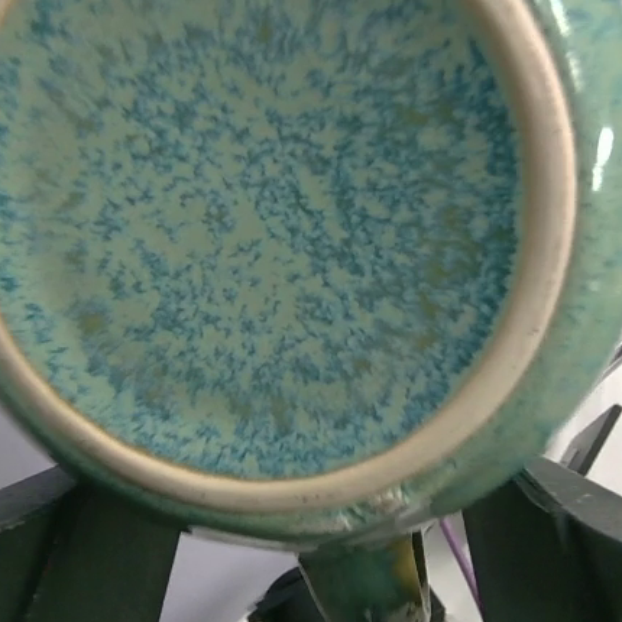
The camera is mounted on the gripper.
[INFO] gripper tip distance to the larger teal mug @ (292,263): 0.082 meters
